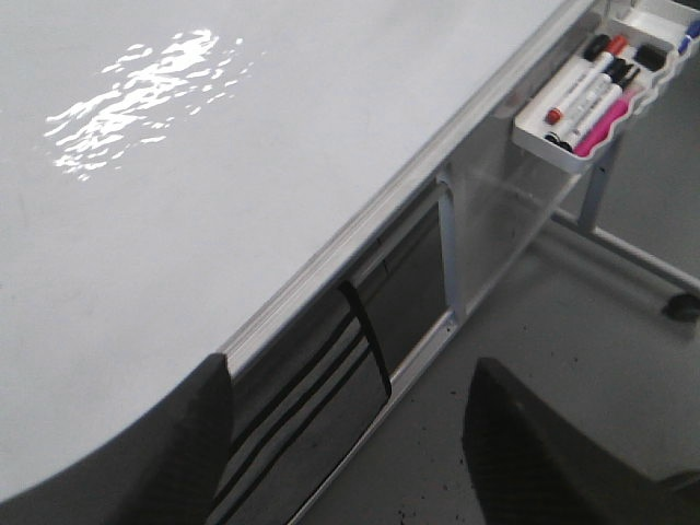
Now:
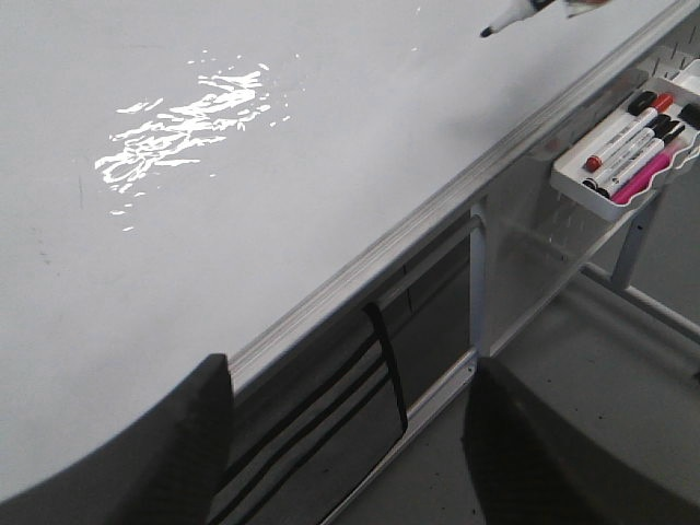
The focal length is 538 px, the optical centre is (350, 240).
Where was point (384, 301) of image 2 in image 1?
[358, 278]
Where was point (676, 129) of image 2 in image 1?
[631, 73]
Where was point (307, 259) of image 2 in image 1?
[274, 252]
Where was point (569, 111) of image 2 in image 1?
[526, 69]
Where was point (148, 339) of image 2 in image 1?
[116, 354]
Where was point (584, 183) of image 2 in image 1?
[546, 137]
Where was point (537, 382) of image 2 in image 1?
[514, 329]
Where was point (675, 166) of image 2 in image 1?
[633, 112]
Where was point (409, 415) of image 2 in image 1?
[393, 380]
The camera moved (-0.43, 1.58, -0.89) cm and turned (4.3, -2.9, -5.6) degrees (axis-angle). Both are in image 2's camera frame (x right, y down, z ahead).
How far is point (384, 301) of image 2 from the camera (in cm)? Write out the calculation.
In image 1: (358, 278)
Lens distortion: small
Without the rotation = (358, 278) rotated by (-4.3, 2.9, 5.6) degrees = (380, 321)
Disparity in y = 321 − 301 = 20 px
Pixels from centre = 321 − 240 = 81 px
Depth = (focal length × move down − pixels from centre × move ahead) ÷ disparity = (538 × 1.58 − 81 × (-0.89)) ÷ 20 = (850.04 − (-72.09)) ÷ 20 = 922.13 ÷ 20 = 46.1 cm
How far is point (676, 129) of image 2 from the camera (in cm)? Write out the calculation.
In image 1: (631, 73)
Lens distortion: small
Without the rotation = (631, 73) rotated by (-4.3, 2.9, 5.6) degrees = (674, 142)
Disparity in y = 142 − 129 = 13 px
Pixels from centre = 142 − 240 = -98 px
Depth = (focal length × move down − pixels from centre × move ahead) ÷ disparity = (538 × 1.58 − (-98) × (-0.89)) ÷ 13 = (850.04 − 87.22) ÷ 13 = 762.82 ÷ 13 = 58.7 cm
